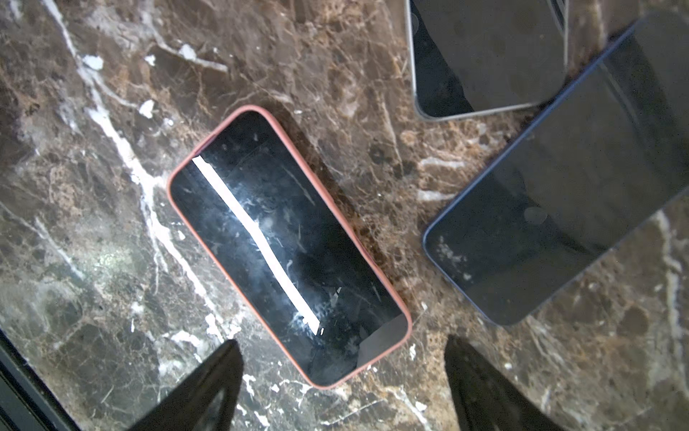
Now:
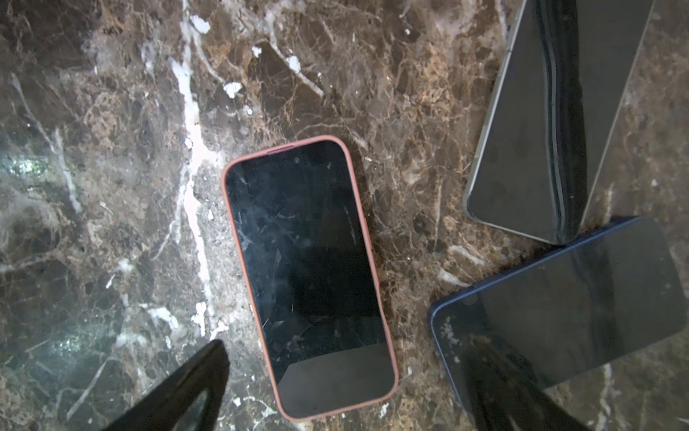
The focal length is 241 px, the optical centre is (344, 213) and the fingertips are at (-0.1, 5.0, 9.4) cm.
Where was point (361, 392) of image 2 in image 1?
[379, 343]
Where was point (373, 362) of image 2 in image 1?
[378, 311]
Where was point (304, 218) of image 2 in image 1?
[255, 200]
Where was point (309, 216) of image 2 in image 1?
[258, 196]
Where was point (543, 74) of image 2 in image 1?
out of view
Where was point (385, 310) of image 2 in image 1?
[375, 256]
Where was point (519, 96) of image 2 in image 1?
out of view
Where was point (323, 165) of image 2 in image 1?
[249, 139]
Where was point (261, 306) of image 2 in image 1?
[254, 298]
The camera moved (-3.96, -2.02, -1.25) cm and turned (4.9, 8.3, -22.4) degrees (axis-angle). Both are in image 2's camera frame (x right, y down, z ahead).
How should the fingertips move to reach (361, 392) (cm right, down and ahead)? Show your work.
In image 1: (379, 343)
Lens distortion: small
Without the rotation = (379, 343) rotated by (-4.9, -8.3, 22.4) degrees = (286, 368)
Disparity in x = 286 − 361 = -75 px
Pixels from centre = 286 − 344 = -58 px
Depth = (focal length × move right − pixels from centre × move ahead) / disparity = (241 × (-3.96) − (-58) × (-1.25)) / (-75) = (-954.36 − 72.5) / (-75) = -1026.86 / (-75) = 13.7 cm
Right of the camera ≈ 1.0 cm
Down from the camera ≈ 9.5 cm
Offset = (right, down, depth) − fingertips = (1.0, 9.5, 13.7) − (-0.1, 5.0, 9.4) = (1.1, 4.5, 4.3) cm
Would the fingertips close on that exact spot? no
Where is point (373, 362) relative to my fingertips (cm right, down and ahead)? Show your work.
In image 1: (378, 311)
Lens distortion: small
Without the rotation = (378, 311) rotated by (-4.9, -8.3, 22.4) degrees = (299, 335)
Disparity in x = 299 − 373 = -74 px
Pixels from centre = 299 − 344 = -45 px
Depth = (focal length × move right − pixels from centre × move ahead) / disparity = (241 × (-3.96) − (-45) × (-1.25)) / (-74) = (-954.36 − 56.25) / (-74) = -1010.61 / (-74) = 13.7 cm
Right of the camera ≈ 1.6 cm
Down from the camera ≈ 8.0 cm
Offset = (right, down, depth) − fingertips = (1.6, 8.0, 13.7) − (-0.1, 5.0, 9.4) = (1.7, 3.0, 4.3) cm
Would the fingertips close on that exact spot? no
